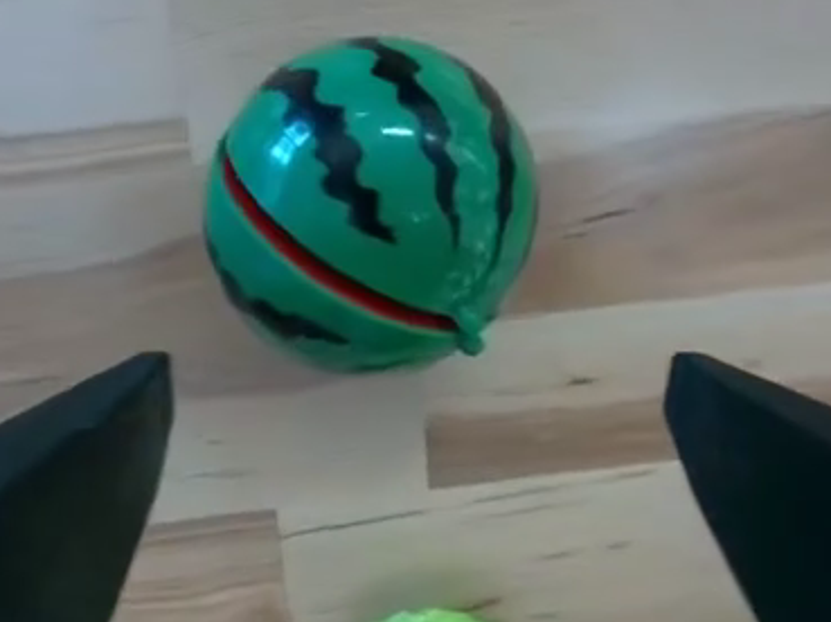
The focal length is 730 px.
I need the approach-axis distance from the fingertips to the toy watermelon ball at pixel [372, 208]. Report lengths in cm.
Answer: 1.9 centimetres
What lateral offset separates the toy watermelon ball at pixel [372, 208] from the gripper's fingertips (cm)?
Answer: Left 1.0 centimetres
In image space from the wrist cam, does the gripper go up or down toward the toy watermelon ball at pixel [372, 208]?
Answer: Up
